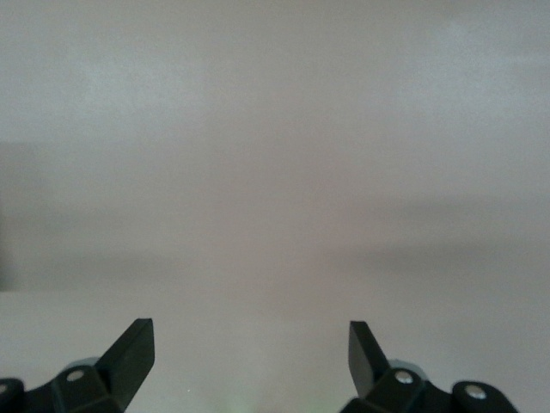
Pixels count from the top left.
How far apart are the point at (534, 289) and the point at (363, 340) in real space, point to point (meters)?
approx 0.592 m
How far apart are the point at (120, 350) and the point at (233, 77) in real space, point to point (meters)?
approx 0.443 m
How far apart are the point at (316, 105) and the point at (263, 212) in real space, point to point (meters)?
approx 0.183 m
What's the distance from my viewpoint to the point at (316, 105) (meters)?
Somewhere near 0.497 m.
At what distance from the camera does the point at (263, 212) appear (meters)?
Roughly 0.533 m from the viewpoint.
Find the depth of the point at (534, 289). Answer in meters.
0.555 m, roughly.
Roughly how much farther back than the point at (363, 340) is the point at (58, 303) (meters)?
by 0.447 m
